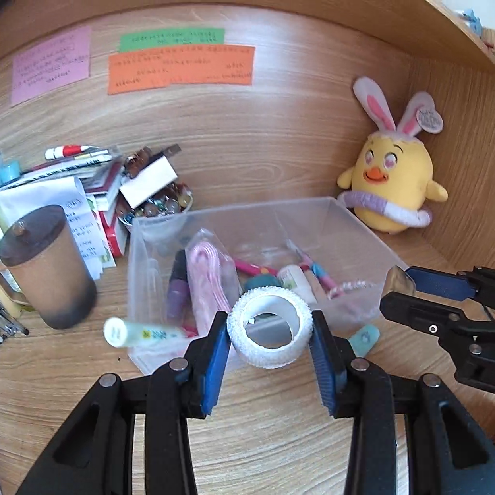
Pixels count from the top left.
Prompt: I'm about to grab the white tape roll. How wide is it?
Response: approximately 3.8 centimetres

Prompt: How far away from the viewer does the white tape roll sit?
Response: approximately 11.6 centimetres

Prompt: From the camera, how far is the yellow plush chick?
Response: approximately 33.6 centimetres

